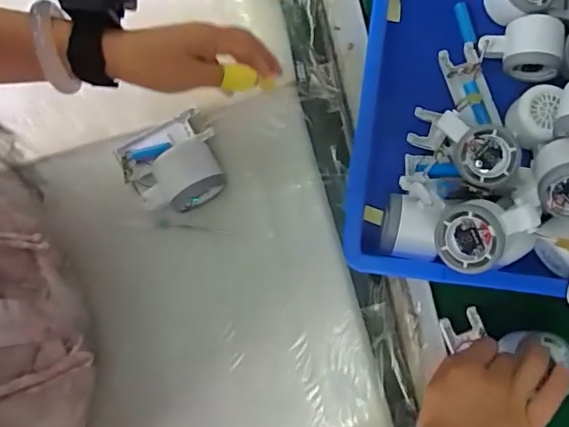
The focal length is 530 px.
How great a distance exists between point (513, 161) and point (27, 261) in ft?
1.291

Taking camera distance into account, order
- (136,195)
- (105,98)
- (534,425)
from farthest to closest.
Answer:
(105,98) > (136,195) > (534,425)

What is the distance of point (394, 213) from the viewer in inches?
19.47

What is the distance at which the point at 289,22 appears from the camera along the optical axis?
565mm

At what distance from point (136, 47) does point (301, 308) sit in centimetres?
29.8

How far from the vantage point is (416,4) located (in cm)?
54.0

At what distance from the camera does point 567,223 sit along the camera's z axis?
46.6cm

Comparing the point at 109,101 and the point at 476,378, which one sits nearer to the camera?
the point at 476,378

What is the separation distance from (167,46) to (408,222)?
25.8 centimetres

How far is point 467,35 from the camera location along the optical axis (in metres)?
0.532

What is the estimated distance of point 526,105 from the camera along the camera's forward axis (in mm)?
491

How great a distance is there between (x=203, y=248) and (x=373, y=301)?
0.186 meters

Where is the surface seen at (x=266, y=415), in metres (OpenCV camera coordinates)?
(-0.014, 0.193, 0.534)

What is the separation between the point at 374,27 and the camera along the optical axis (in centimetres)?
55.6

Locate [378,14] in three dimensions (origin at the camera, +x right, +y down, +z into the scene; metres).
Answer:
(0.103, -0.218, 0.547)

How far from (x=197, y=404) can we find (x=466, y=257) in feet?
0.993

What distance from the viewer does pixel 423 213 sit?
0.480m

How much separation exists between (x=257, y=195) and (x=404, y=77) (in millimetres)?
202

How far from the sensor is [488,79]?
0.533 m

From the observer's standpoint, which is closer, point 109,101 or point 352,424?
point 352,424

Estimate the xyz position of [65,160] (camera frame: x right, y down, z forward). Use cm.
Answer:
(-21.9, -5.7, 55.5)

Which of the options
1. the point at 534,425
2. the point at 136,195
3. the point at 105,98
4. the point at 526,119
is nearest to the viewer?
the point at 534,425

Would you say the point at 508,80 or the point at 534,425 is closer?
the point at 534,425
